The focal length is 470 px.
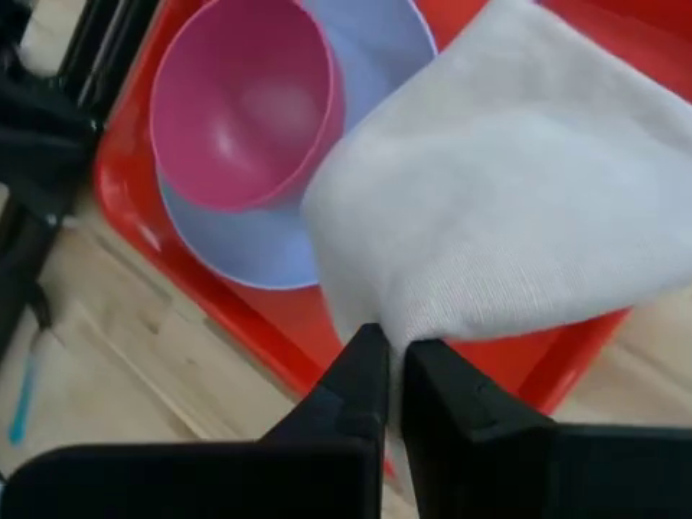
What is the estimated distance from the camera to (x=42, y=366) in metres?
0.514

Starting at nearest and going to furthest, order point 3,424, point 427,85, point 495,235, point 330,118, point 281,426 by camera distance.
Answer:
1. point 281,426
2. point 495,235
3. point 427,85
4. point 330,118
5. point 3,424

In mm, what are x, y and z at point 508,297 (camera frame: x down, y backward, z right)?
(8, -102, 35)

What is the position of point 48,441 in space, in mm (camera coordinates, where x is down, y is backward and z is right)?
(199, -506, -324)

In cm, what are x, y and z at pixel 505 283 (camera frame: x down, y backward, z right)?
(0.5, -10.3, 3.5)

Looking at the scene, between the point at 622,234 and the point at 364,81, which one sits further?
the point at 364,81

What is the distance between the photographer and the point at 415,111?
0.145 metres

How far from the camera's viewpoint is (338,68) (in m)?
0.288

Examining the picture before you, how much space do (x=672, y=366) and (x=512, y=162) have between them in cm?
22.9

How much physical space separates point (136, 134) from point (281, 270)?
9.00 inches

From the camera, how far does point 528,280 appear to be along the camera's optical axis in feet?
0.344

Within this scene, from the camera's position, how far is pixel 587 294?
110 millimetres

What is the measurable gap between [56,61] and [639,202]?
23.31 inches

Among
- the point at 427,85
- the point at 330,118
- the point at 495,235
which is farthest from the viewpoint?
the point at 330,118

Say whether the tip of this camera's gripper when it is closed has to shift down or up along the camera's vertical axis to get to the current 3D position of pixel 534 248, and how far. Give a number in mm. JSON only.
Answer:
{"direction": "up", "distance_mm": 21}

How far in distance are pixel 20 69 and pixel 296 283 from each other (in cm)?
28.3

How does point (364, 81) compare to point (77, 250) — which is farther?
point (77, 250)

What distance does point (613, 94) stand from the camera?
13.8 cm

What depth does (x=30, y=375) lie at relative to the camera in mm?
523

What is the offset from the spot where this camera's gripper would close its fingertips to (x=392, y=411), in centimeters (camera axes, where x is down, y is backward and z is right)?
(1.1, 1.7, -0.1)

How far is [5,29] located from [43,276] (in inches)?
10.54

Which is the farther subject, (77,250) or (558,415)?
(77,250)

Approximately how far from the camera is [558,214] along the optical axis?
118mm

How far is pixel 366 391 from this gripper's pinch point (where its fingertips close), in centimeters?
3.9

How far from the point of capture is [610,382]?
0.290 metres

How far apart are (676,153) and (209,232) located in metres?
0.328

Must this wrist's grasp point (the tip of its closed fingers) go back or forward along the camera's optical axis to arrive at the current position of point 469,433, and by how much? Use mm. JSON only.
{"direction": "back", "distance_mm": 50}
